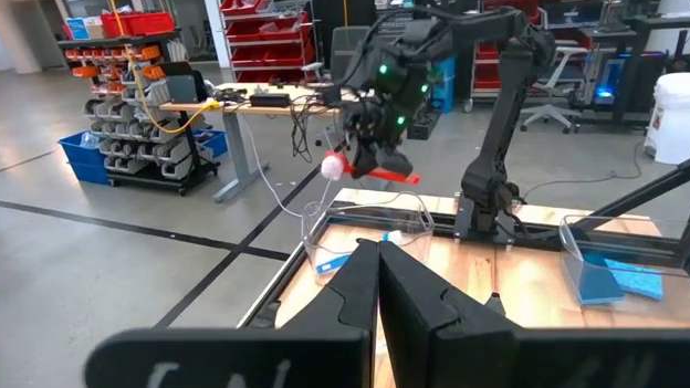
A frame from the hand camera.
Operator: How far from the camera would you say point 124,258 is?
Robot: Around 2.28m.
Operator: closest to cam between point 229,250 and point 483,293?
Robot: The nearer one is point 483,293.
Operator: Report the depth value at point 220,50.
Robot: Around 5.37m.
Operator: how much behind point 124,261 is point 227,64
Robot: Close to 3.19m.
